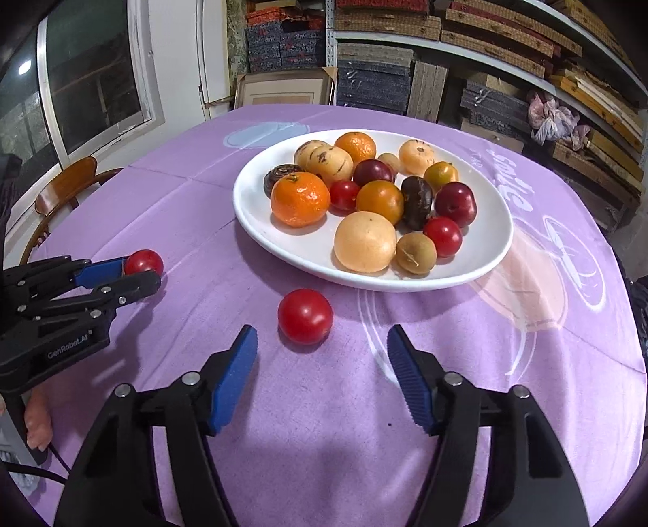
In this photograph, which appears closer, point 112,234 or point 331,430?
point 331,430

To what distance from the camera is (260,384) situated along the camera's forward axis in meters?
0.125

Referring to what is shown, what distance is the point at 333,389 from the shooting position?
0.124 metres

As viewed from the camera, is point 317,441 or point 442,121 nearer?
point 317,441

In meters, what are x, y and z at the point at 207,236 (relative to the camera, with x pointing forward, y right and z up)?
(0.209, -0.104, 0.028)

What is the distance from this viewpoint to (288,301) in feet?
0.440

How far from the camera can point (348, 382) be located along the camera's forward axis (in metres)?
0.127

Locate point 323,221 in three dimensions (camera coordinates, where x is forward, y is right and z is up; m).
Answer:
(0.205, 0.002, 0.038)

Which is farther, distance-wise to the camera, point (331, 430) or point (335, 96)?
point (335, 96)

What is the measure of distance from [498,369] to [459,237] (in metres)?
0.097

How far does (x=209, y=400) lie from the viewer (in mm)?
66

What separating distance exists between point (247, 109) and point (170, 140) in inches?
9.91

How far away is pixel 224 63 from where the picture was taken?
1057 millimetres

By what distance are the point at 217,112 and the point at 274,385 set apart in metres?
1.649

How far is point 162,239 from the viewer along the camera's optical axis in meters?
0.209

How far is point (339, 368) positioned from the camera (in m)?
0.132

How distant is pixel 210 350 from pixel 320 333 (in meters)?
0.071

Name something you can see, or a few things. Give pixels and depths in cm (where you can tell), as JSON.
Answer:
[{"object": "white plate", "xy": [259, 231], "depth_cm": 16.5}, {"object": "wooden chair", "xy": [65, 187]}, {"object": "purple cloth", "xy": [364, 432], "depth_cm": 10.7}]
